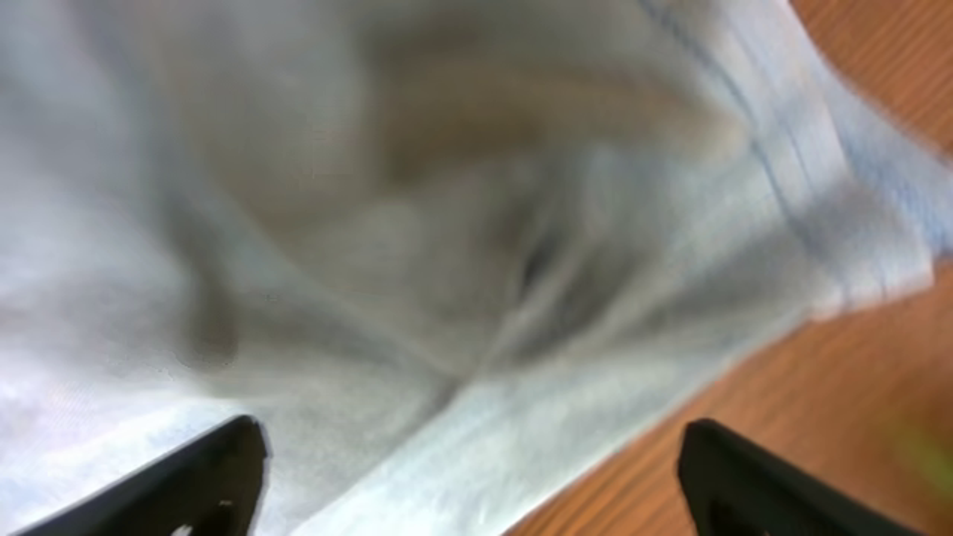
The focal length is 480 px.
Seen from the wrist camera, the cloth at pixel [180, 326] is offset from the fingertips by 0.08 m left.
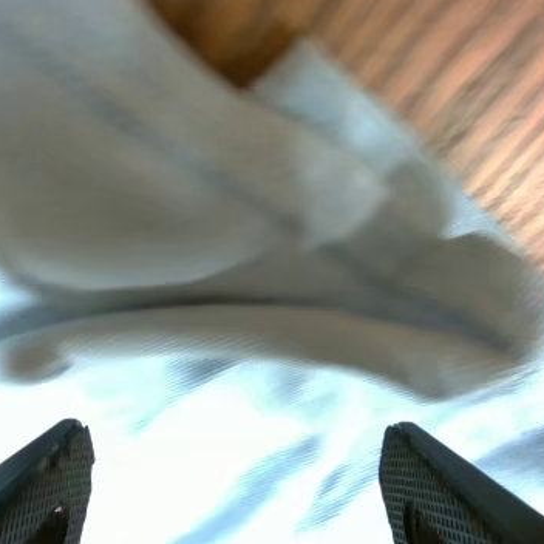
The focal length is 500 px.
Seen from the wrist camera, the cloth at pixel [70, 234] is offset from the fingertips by 0.03 m left.
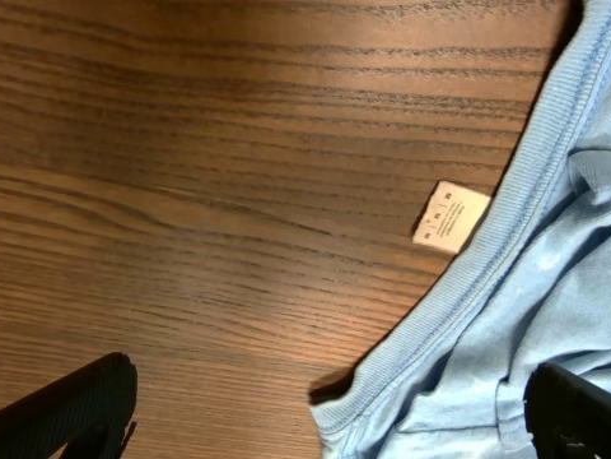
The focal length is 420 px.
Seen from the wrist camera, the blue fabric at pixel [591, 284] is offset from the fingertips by 0.10 m right.
